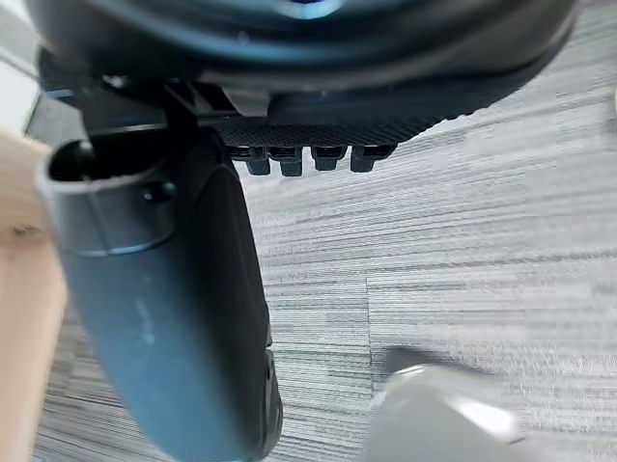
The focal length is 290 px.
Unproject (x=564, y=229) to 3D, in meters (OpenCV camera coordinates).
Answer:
(0.432, -0.003, 0.483)

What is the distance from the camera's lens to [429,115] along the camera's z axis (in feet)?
0.197

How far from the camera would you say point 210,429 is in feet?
0.231

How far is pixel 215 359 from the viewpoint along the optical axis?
0.209 ft

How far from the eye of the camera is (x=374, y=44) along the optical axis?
4.4 centimetres

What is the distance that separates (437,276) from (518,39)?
0.558m

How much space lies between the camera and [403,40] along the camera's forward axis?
44 millimetres

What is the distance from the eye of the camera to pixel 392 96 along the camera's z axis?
0.054 metres

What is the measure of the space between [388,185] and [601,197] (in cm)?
35.8

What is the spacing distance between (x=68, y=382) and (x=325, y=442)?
88.5 cm

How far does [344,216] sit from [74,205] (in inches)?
25.08

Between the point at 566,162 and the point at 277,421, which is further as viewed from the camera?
the point at 566,162

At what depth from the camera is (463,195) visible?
56.9cm

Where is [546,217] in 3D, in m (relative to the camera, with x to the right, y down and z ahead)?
(0.413, -0.024, 0.499)

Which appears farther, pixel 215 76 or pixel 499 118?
pixel 499 118

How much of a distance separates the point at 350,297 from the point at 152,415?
1.863 feet

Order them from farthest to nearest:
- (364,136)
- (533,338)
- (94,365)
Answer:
1. (94,365)
2. (533,338)
3. (364,136)

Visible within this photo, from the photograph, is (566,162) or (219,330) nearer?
(219,330)

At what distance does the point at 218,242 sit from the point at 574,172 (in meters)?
0.659

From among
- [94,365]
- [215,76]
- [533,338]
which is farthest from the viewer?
[94,365]

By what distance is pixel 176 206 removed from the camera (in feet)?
0.171

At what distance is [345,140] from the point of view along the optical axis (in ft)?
0.266

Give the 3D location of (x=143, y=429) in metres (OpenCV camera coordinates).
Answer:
(-0.039, 0.047, 0.069)
